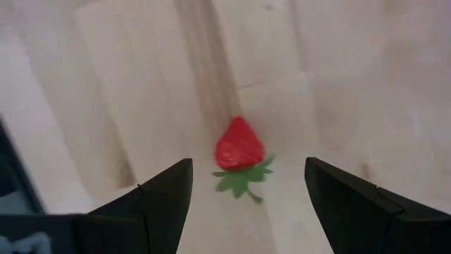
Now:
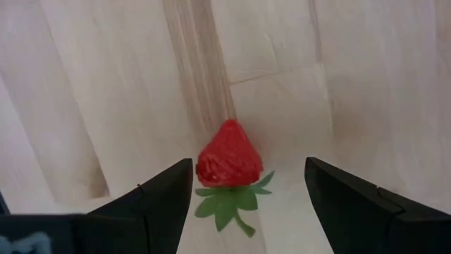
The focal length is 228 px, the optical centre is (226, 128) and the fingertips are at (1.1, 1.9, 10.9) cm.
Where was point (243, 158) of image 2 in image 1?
[252, 144]
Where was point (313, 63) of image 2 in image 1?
[299, 71]
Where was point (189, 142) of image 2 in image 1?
[205, 135]
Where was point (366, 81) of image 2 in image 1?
[339, 84]
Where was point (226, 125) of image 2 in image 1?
[235, 120]
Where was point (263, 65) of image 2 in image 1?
[262, 73]
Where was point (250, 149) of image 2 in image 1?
[255, 138]
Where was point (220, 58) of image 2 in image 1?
[229, 69]
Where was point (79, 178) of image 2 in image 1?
[109, 171]
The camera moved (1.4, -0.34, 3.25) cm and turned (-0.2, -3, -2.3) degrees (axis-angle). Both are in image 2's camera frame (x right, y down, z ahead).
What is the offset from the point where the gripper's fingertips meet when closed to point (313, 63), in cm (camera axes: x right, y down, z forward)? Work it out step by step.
In image 1: (299, 71)
Lens distortion: small
Corrected for the turn = (299, 71) rotated by (0.2, 3, 2.3) degrees = (315, 72)
Parallax in y = 72 - 63 = 9 px, too small to triangulate
Depth by eye: about 10.8 cm
Right of the camera = (x - centre x) * depth / focal length = (313 - 226) * 10.8 / 228 = 4.1 cm
Down from the camera = (y - centre y) * depth / focal length = (63 - 128) * 10.8 / 228 = -3.1 cm
Offset = (right, down, depth) - fingertips = (4.1, -3.1, 10.8) - (1.1, 1.9, 10.9) = (3.0, -5.0, -0.1) cm
Between the fingers? no
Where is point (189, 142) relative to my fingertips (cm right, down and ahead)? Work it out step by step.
In image 1: (205, 135)
Lens distortion: small
Corrected for the turn = (205, 135) rotated by (0.2, 3, 2.3) degrees = (217, 134)
Parallax in x = 217 - 189 = 28 px
Pixels from centre = 217 - 226 = -9 px
Depth = (focal length * move right - pixels from centre * move ahead) / parallax = (228 * 1.4 - (-9) * 3.25) / 28 = (319.2 - (-29.25)) / 28 = 348.45 / 28 = 12.4 cm
Right of the camera = (x - centre x) * depth / focal length = (189 - 226) * 12.4 / 228 = -2.0 cm
Down from the camera = (y - centre y) * depth / focal length = (142 - 128) * 12.4 / 228 = 0.8 cm
Offset = (right, down, depth) - fingertips = (-2.0, 0.8, 12.4) - (1.1, 1.9, 10.9) = (-3.1, -1.1, 1.5) cm
Between the fingers? no
